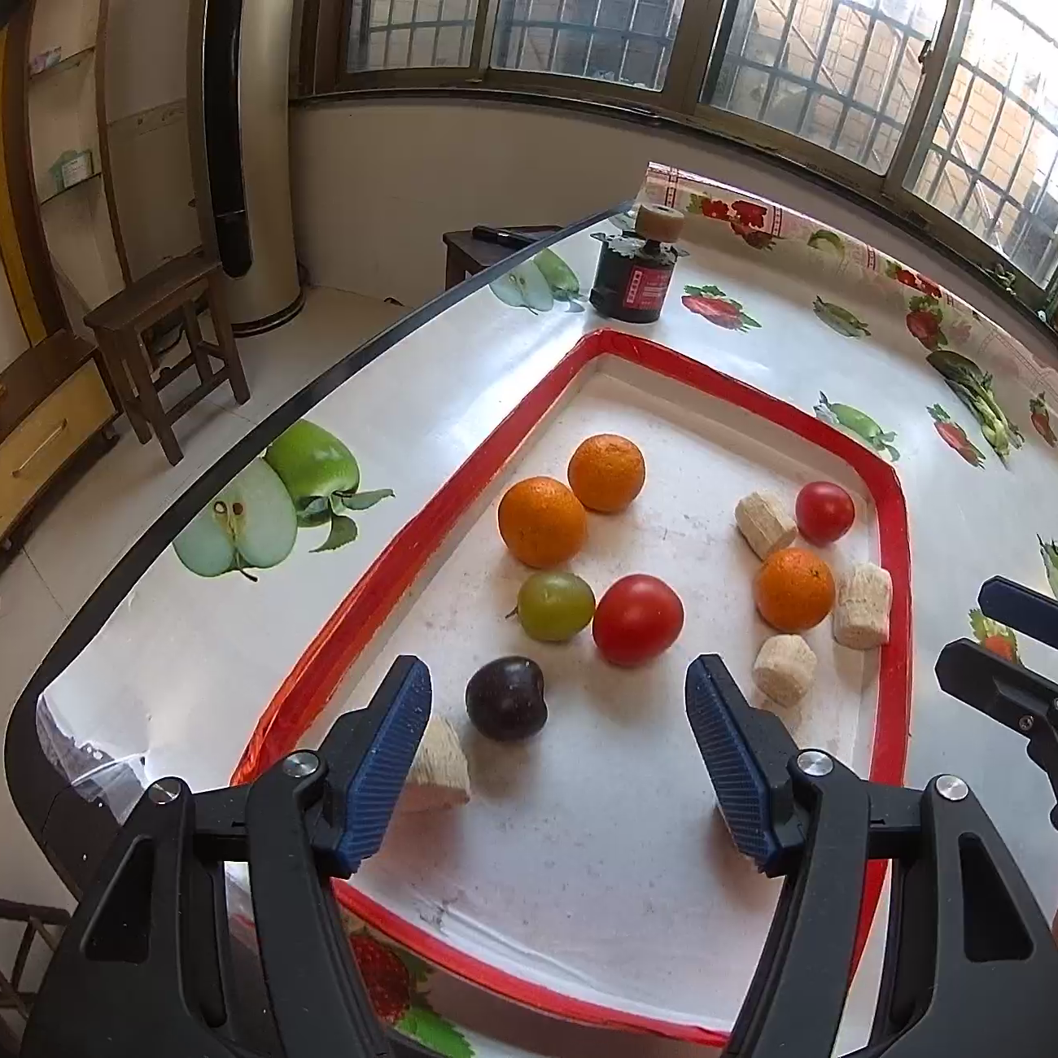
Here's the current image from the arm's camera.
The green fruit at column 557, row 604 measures 1.1 inches across.
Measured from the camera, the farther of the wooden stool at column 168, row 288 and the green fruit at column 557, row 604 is the wooden stool.
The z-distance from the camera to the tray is 5.3 inches.
